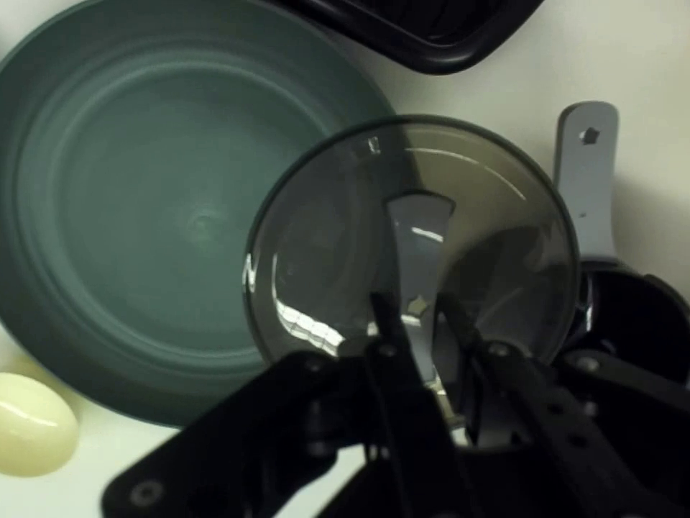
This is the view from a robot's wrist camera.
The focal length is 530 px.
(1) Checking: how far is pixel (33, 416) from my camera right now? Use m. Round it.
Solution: roughly 0.35 m
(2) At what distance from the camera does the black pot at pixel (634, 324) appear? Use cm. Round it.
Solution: roughly 26 cm
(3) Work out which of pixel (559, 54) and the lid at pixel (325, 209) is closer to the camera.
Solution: the lid at pixel (325, 209)
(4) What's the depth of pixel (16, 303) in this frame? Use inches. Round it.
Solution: roughly 12 in
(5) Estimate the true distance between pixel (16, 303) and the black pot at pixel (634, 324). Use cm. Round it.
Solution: roughly 33 cm
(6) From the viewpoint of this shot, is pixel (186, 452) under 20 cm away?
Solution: yep
